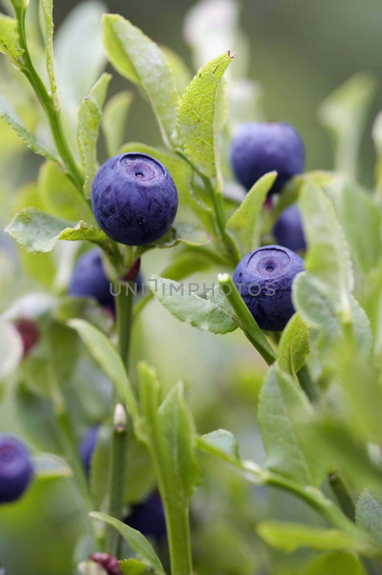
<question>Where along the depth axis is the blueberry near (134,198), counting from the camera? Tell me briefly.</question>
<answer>Estimated at 0.080 metres.</answer>
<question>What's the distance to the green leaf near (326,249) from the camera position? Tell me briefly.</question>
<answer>Estimated at 0.071 metres.</answer>
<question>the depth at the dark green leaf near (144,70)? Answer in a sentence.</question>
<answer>I'd estimate 0.088 metres.</answer>
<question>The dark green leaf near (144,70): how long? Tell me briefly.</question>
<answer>Looks like 0.014 metres.</answer>
